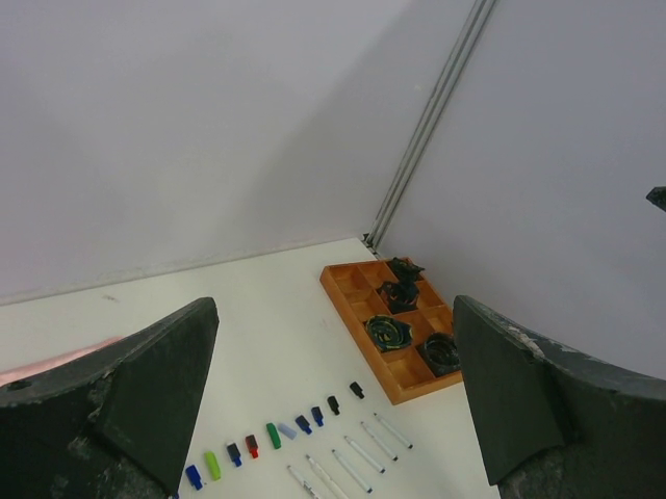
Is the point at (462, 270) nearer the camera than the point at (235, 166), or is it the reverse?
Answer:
the point at (235, 166)
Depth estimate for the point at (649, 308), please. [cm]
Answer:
approx. 72 centimeters
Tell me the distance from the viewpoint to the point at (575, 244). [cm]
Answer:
approx. 80 centimeters
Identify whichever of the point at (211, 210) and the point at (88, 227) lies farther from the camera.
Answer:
the point at (211, 210)
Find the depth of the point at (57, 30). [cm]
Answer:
approx. 49 centimeters
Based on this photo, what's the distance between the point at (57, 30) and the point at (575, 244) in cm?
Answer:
approx. 91 centimeters
